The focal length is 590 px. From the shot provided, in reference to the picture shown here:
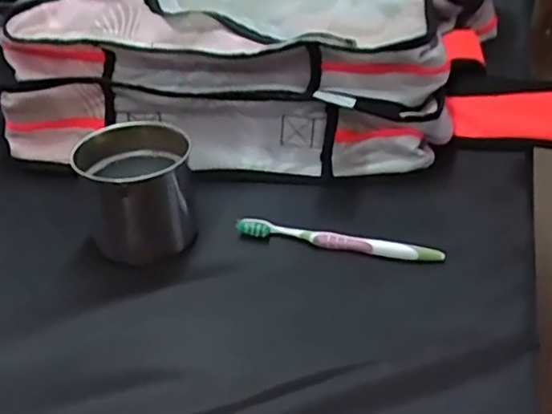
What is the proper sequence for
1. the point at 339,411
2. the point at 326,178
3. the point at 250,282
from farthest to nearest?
the point at 326,178, the point at 250,282, the point at 339,411

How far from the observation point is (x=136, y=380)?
416mm

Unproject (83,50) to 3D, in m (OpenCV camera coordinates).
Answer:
(-0.222, -0.181, 0.677)

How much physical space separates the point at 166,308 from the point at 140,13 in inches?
19.85

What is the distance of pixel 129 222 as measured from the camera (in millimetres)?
517

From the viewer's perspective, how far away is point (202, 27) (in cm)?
79.5

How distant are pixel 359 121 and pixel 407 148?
6.1 centimetres

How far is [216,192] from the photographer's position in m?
0.61

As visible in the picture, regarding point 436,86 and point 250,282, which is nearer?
point 250,282

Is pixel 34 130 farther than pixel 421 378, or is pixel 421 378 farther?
pixel 34 130

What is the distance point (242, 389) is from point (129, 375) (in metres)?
0.08

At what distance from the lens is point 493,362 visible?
1.404 feet

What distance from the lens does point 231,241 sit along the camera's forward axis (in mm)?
552

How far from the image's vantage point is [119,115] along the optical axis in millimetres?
643

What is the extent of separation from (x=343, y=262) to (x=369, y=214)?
11.1cm

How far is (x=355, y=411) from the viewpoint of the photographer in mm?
390

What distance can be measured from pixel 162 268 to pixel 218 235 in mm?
63

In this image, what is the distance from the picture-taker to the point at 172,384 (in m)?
0.41

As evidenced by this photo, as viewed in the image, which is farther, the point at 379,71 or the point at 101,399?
the point at 379,71

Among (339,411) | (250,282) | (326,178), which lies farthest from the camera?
(326,178)

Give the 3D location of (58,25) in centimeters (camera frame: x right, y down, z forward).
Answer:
(-27.1, -22.7, 73.1)

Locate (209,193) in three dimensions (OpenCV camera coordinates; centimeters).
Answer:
(-6.9, -1.4, 60.6)

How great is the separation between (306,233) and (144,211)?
14.8cm
